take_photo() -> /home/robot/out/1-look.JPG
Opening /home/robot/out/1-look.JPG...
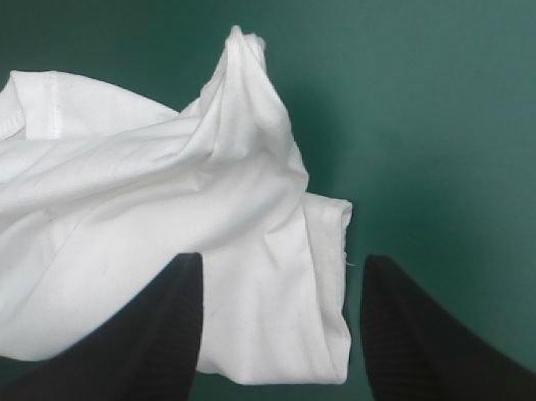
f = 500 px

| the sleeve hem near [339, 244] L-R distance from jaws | right: 1 inch |
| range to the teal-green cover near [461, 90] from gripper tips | 6 inches |
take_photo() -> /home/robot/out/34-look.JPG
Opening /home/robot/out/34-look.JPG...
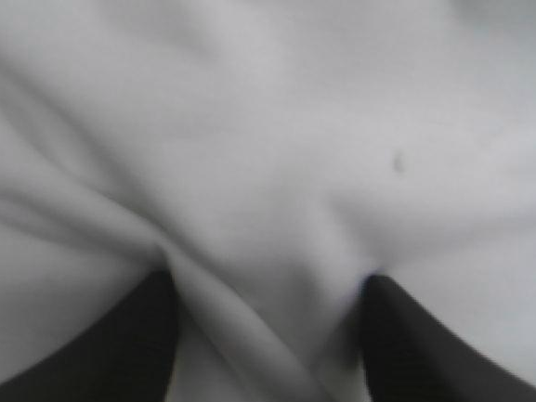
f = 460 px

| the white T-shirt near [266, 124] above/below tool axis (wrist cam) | up: 2 inches |
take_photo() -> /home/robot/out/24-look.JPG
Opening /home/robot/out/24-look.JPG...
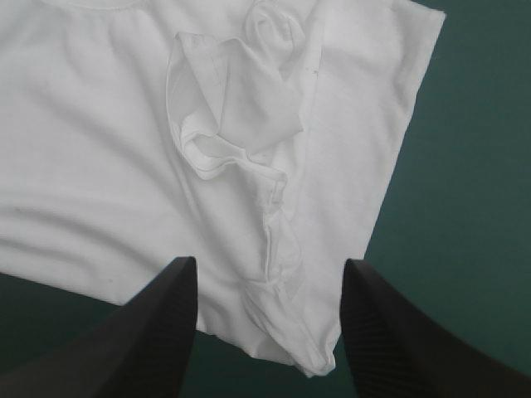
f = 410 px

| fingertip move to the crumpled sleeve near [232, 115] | left: 1 inch / up: 0 inches / forward: 7 inches |
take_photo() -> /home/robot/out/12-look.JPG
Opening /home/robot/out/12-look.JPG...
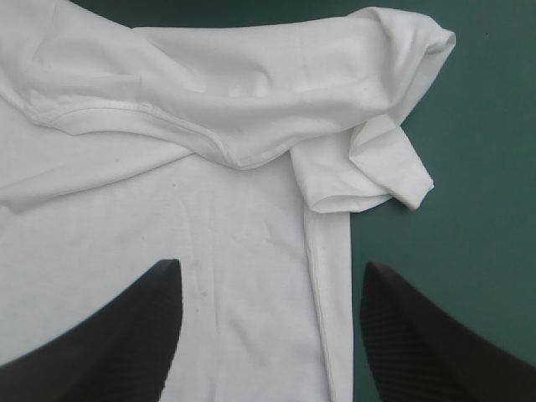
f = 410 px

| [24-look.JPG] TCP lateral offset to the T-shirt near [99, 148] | left: 5 inches |
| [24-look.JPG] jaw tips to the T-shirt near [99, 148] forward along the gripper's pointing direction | 7 inches |
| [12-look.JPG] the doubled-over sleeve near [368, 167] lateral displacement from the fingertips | right: 3 inches |
